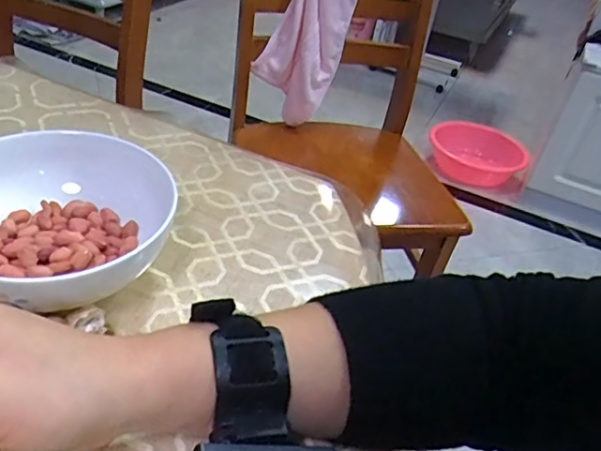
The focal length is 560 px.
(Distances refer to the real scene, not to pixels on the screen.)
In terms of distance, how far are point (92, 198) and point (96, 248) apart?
6.1 centimetres

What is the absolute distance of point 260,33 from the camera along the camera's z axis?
112.4 centimetres

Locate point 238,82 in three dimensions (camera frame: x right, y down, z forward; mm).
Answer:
(-131, -301, 1160)

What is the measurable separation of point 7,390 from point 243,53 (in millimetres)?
1035

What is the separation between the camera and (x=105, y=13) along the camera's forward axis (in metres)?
2.485

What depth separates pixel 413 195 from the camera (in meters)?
1.156

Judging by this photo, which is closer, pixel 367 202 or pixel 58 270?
pixel 58 270

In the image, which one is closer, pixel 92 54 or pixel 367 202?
pixel 367 202

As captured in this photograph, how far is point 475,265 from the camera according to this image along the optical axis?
70.47 inches

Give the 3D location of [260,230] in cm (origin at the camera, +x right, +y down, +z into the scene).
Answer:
(-3.3, 0.4, 44.8)

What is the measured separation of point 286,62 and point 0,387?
103.2cm

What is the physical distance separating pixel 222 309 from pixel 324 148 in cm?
93.0

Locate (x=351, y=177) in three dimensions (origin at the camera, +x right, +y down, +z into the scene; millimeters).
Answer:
(104, -101, 1183)

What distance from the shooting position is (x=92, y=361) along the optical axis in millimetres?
229

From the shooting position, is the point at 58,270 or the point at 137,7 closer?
the point at 58,270

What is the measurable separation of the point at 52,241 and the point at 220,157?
203mm

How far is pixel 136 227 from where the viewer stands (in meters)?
0.388

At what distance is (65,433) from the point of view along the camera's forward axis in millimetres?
217

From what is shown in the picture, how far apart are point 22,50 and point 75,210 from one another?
2.293 m

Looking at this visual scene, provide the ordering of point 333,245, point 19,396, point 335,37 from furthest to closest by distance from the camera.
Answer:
point 335,37
point 333,245
point 19,396

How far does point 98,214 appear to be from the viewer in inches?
15.52

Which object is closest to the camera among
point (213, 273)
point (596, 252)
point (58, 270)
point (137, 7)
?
point (58, 270)

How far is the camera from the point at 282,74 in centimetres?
117.2
